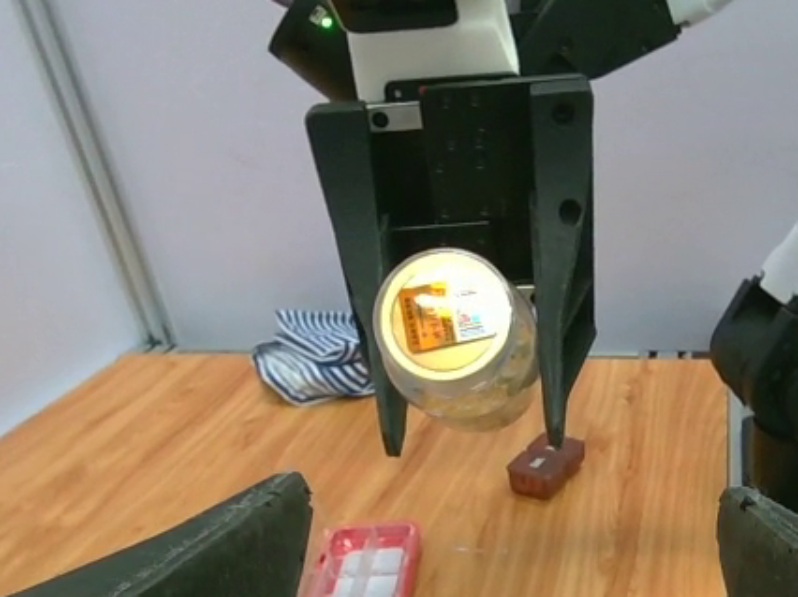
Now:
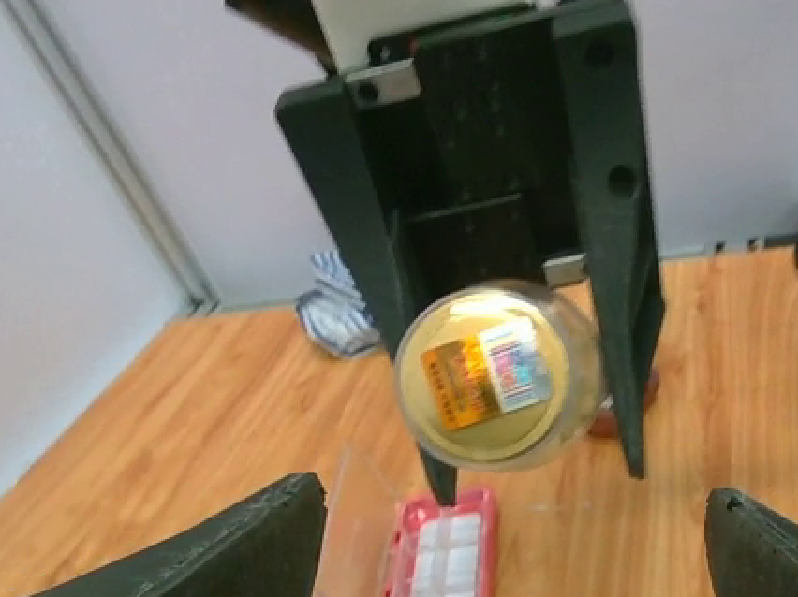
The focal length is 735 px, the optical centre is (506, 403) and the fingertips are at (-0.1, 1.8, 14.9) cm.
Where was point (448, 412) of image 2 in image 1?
[414, 337]
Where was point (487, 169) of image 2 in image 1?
[465, 196]
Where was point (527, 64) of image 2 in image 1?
[507, 116]
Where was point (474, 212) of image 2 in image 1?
[449, 231]
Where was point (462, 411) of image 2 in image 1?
[426, 337]
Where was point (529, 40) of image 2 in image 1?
[511, 97]
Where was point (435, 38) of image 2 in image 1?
[439, 86]
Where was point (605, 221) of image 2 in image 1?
[554, 239]
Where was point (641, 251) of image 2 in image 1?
[579, 270]
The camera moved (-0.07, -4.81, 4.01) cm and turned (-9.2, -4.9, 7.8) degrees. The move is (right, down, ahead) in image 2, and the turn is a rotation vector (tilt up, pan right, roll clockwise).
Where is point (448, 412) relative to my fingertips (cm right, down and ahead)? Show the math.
Match in image 1: (414, 337)
Lens distortion: small
With the camera's turn undone = (414, 337) rotated by (9.2, 4.9, -7.8) degrees = (459, 226)
Disparity in y = 226 - 412 = -186 px
Pixels from centre = 226 - 403 = -177 px
Depth = (focal length * move down - pixels from centre * move ahead) / disparity = (735 * (-4.81) - (-177) * 4.01) / (-186) = (-3535.35 - (-709.77)) / (-186) = -2825.58 / (-186) = 15.2 cm
Right of the camera = (x - centre x) * depth / focal length = (448 - 506) * 15.2 / 735 = -1.2 cm
Down from the camera = (y - centre y) * depth / focal length = (412 - 403) * 15.2 / 735 = 0.2 cm
From the fingertips = (right, down, depth) - fingertips = (-1.2, 0.2, 15.2) - (-0.1, 1.8, 14.9) = (-1.1, -1.6, 0.3) cm
If I closed now, would that point be between the fingertips? maybe
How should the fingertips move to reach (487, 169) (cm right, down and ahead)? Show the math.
Match in image 1: (465, 196)
Lens distortion: small
With the camera's turn undone = (465, 196) rotated by (9.2, 4.9, -7.8) degrees = (490, 66)
Disparity in y = 66 - 169 = -103 px
Pixels from centre = 66 - 403 = -337 px
Depth = (focal length * move down - pixels from centre * move ahead) / disparity = (735 * (-4.81) - (-337) * 4.01) / (-103) = (-3535.35 - (-1351.37)) / (-103) = -2183.98 / (-103) = 21.2 cm
Right of the camera = (x - centre x) * depth / focal length = (487 - 506) * 21.2 / 735 = -0.5 cm
Down from the camera = (y - centre y) * depth / focal length = (169 - 403) * 21.2 / 735 = -6.7 cm
From the fingertips = (right, down, depth) - fingertips = (-0.5, -6.7, 21.2) - (-0.1, 1.8, 14.9) = (-0.4, -8.5, 6.3) cm
If I closed now, would that point be between the fingertips? no
